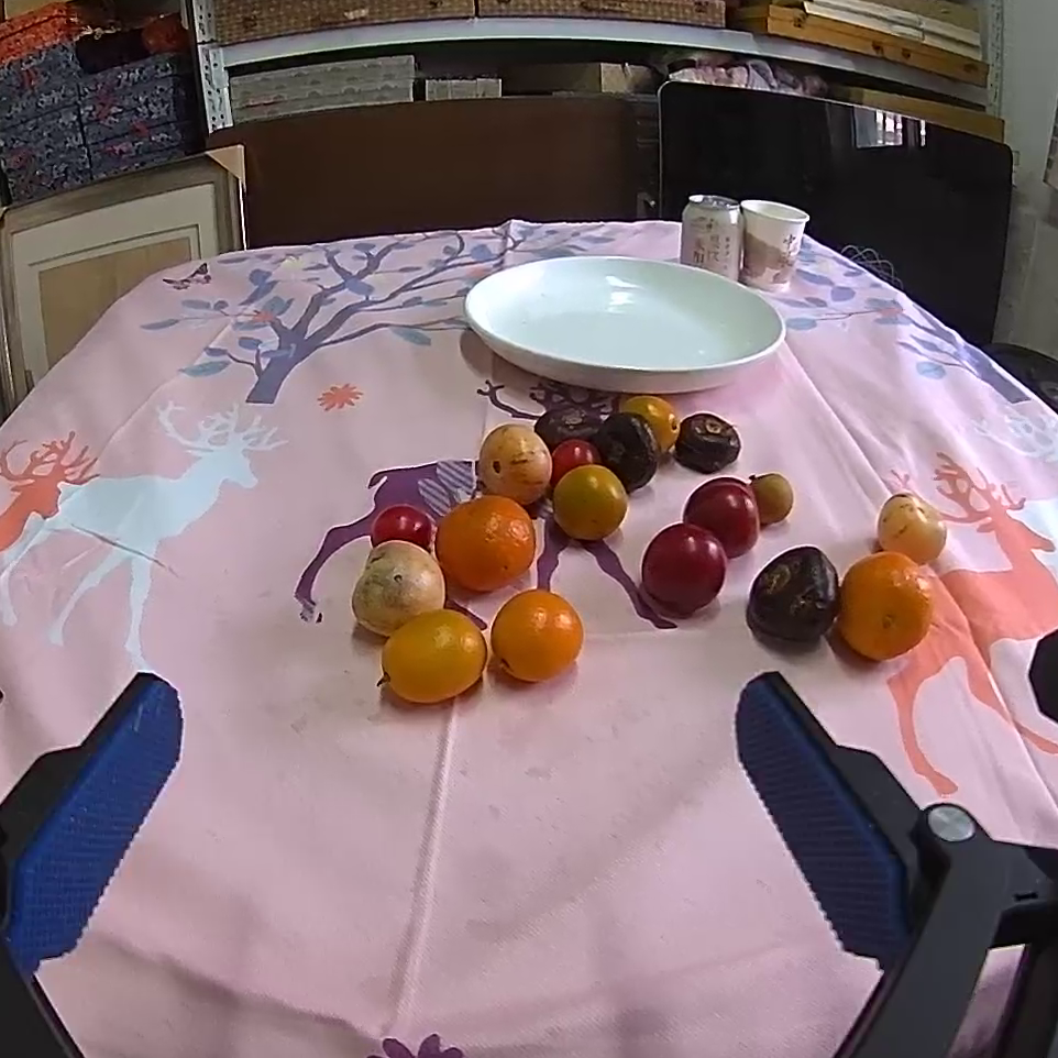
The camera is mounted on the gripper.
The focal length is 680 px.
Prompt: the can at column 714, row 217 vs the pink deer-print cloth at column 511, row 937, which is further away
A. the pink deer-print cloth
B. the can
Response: B.

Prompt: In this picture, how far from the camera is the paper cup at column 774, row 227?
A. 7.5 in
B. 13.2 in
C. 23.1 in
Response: C.

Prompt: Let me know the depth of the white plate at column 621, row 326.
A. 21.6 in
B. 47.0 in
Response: A.

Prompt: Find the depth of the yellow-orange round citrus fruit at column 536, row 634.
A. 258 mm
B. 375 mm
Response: A.

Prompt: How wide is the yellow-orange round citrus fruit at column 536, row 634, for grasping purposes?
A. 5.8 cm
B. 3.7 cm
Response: B.

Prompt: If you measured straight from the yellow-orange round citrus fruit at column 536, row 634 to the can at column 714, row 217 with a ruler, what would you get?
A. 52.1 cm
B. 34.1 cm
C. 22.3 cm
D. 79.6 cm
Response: A.

